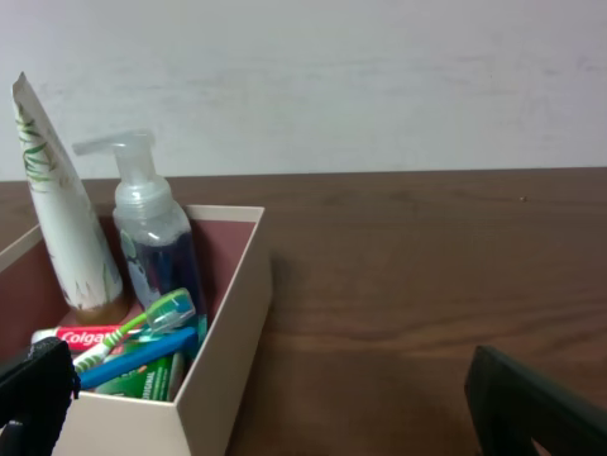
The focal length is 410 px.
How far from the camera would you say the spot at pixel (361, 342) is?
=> 13.0 inches, roughly.
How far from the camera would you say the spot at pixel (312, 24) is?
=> 20.2 inches, roughly.
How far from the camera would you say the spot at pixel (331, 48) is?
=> 20.8 inches, roughly.
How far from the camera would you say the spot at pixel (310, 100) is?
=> 22.1 inches, roughly.
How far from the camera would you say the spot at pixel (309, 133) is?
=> 23.1 inches, roughly.
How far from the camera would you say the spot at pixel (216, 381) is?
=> 9.0 inches, roughly.
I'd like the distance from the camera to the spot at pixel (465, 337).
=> The spot at pixel (465, 337) sits about 13.1 inches away.
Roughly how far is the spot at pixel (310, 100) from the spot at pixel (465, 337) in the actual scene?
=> That's roughly 14.4 inches.
